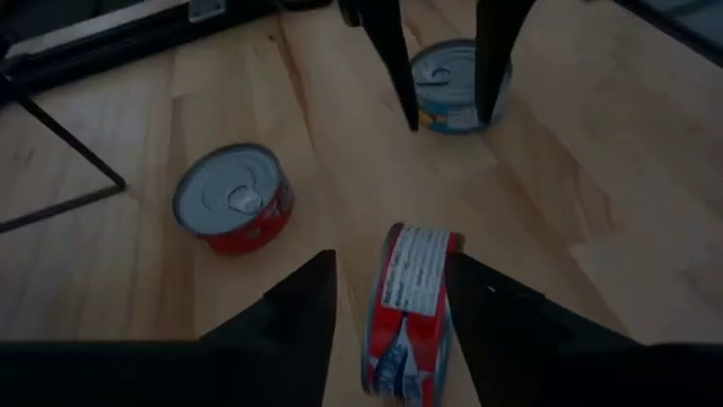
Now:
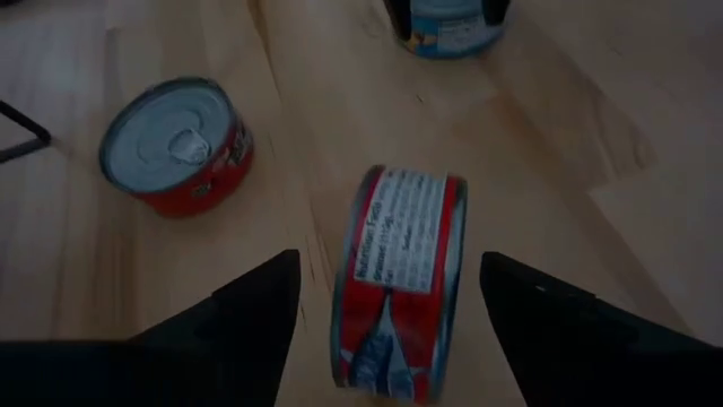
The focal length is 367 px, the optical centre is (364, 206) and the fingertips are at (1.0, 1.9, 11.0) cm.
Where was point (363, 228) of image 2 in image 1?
[388, 268]
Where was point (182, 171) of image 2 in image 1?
[238, 218]
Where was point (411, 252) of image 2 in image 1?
[422, 287]
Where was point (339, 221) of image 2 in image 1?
[365, 266]
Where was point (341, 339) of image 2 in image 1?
[370, 350]
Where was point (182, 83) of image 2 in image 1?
[240, 147]
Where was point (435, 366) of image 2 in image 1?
[440, 373]
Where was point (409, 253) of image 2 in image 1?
[420, 287]
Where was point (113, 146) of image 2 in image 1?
[183, 195]
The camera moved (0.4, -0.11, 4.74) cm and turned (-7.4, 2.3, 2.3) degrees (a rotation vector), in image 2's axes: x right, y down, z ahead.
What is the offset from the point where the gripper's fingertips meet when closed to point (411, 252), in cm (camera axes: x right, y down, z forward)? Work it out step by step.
In image 1: (422, 287)
Lens distortion: small
Without the rotation = (422, 287) rotated by (7.4, -2.3, -2.3) degrees = (408, 236)
Parallax in y = 236 - 252 = -16 px
Pixels from centre = 236 - 206 = 30 px
Depth = (focal length * move down - pixels from centre * move ahead) / parallax = (367 * (-0.11) - 30 * 4.74) / (-16) = (-40.37 - 142.2) / (-16) = -182.57 / (-16) = 11.4 cm
Right of the camera = (x - centre x) * depth / focal length = (411 - 364) * 11.4 / 367 = 1.5 cm
Down from the camera = (y - centre y) * depth / focal length = (252 - 206) * 11.4 / 367 = 1.4 cm
Offset = (right, down, depth) - fingertips = (1.5, 1.4, 11.4) - (1.0, 1.9, 11.0) = (0.5, -0.5, 0.4) cm
Between the fingers? maybe
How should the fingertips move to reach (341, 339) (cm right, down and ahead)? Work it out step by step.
In image 1: (370, 350)
Lens distortion: small
Without the rotation = (370, 350) rotated by (7.4, -2.3, -2.3) degrees = (360, 298)
Parallax in y = 298 - 339 = -41 px
Pixels from centre = 298 - 206 = 92 px
Depth = (focal length * move down - pixels from centre * move ahead) / parallax = (367 * (-0.11) - 92 * 4.74) / (-41) = (-40.37 - 436.08) / (-41) = -476.45 / (-41) = 11.6 cm
Right of the camera = (x - centre x) * depth / focal length = (341 - 364) * 11.6 / 367 = -0.7 cm
Down from the camera = (y - centre y) * depth / focal length = (339 - 206) * 11.6 / 367 = 4.2 cm
Offset = (right, down, depth) - fingertips = (-0.7, 4.2, 11.6) - (1.0, 1.9, 11.0) = (-1.7, 2.3, 0.6) cm
Between the fingers? no
